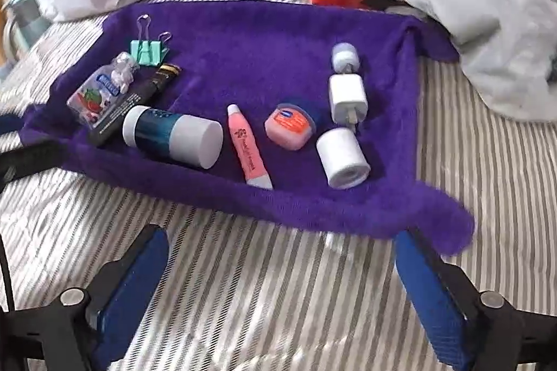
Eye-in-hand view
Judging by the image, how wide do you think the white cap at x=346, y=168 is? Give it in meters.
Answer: 0.027 m
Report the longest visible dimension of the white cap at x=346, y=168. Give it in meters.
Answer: 0.042 m
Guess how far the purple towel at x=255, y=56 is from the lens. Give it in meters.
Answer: 0.321 m
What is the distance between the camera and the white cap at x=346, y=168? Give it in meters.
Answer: 0.211 m
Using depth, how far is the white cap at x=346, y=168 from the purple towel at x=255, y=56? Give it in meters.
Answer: 0.164 m
